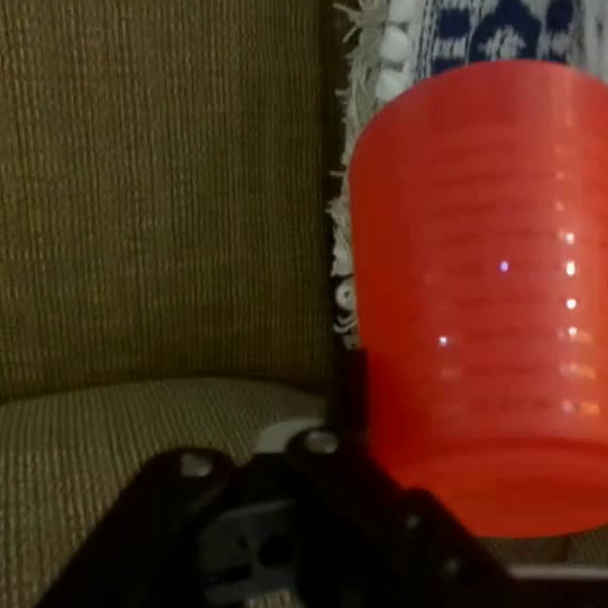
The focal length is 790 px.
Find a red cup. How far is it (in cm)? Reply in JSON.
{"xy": [499, 168], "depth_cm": 15.1}
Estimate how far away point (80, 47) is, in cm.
40.6
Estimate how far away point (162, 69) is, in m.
0.425
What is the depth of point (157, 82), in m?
0.426
